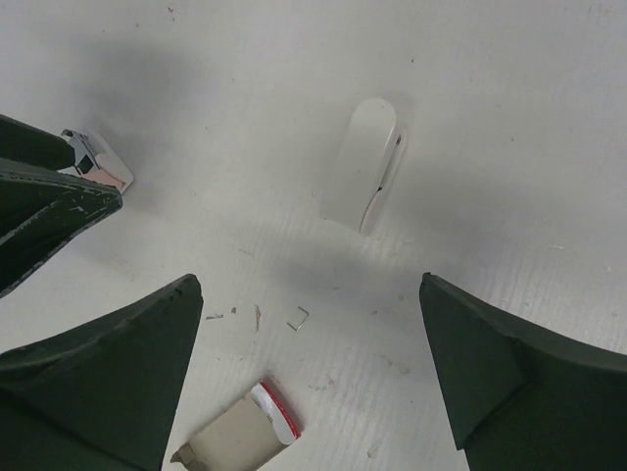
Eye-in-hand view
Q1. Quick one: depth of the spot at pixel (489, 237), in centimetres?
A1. 19.7 cm

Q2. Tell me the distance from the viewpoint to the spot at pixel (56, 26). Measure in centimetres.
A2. 28.8 cm

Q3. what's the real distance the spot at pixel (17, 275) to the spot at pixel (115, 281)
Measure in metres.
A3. 0.095 m

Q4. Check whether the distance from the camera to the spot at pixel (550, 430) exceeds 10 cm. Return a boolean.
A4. false

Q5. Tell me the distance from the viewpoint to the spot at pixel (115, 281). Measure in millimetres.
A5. 261 mm

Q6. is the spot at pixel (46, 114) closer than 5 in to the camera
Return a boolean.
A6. false

